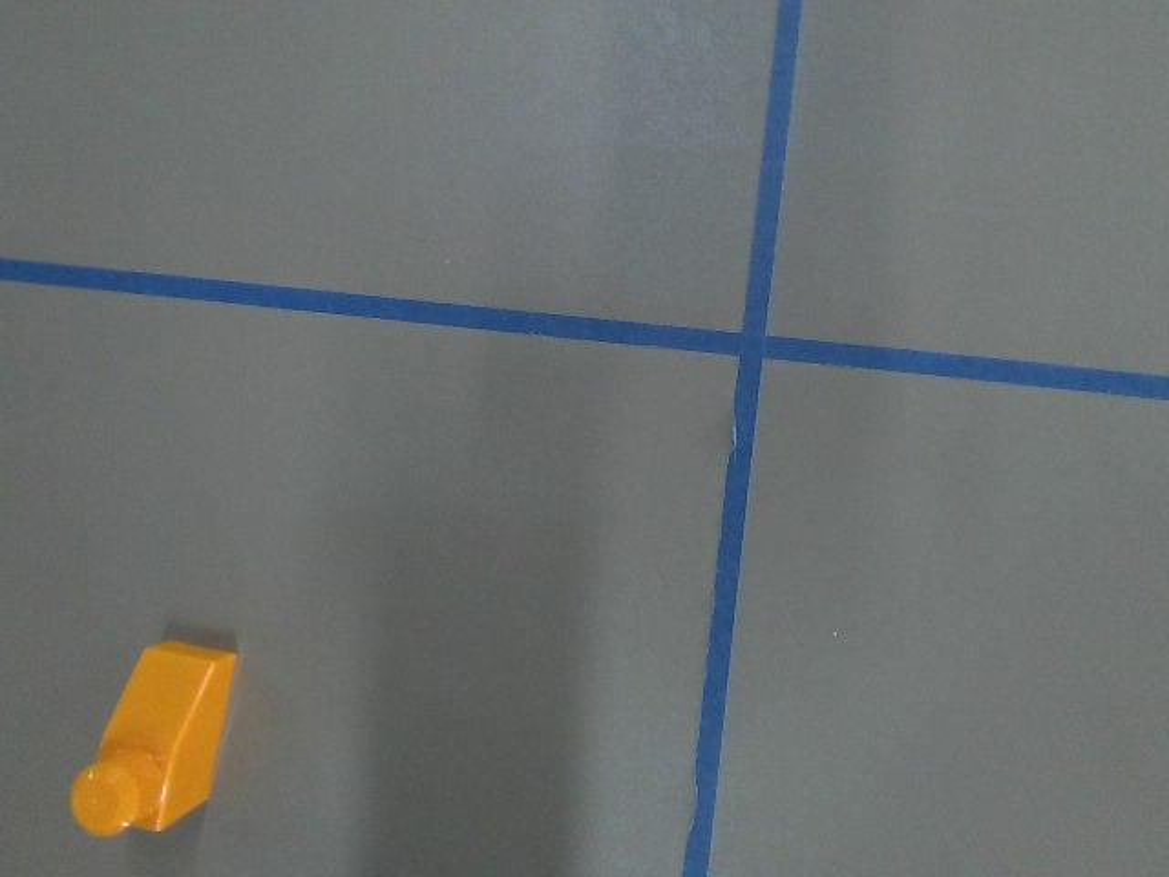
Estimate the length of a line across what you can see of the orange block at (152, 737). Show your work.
Actual span ~ 4.8 cm
Endpoints: (113, 716), (214, 770)
Apparent span = sqrt((214 - 113)**2 + (770 - 716)**2) = 115 px
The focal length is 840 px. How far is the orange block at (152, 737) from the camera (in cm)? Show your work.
Depth = focal length * actual span / apparent span = 840 * 4.8 / 115 = 35.1 cm
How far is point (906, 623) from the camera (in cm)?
35.2
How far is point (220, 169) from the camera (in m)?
0.38
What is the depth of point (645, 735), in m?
0.35
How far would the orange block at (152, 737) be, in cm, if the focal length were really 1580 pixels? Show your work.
Depth = focal length * actual span / apparent span = 1580 * 4.8 / 115 = 65.9 cm
